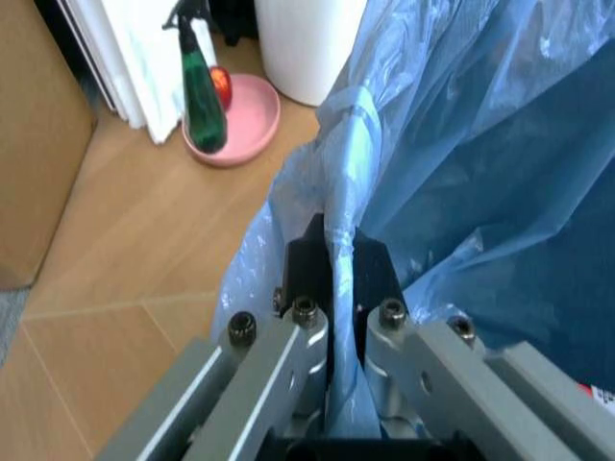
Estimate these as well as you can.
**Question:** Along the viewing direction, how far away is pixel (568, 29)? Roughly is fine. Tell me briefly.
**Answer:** Depth: 6 in.

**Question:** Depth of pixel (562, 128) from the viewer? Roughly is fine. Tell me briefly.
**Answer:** Roughly 7 in from the viewpoint.

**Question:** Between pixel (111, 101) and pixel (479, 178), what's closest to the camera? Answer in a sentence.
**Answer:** The nearer one is pixel (479, 178).

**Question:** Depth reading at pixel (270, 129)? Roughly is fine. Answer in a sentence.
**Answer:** I'd say 25 in.

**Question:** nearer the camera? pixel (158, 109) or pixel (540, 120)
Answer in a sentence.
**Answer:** Pixel (540, 120) is closest.

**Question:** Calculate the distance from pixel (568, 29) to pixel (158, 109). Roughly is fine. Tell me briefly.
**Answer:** 26 in or so.

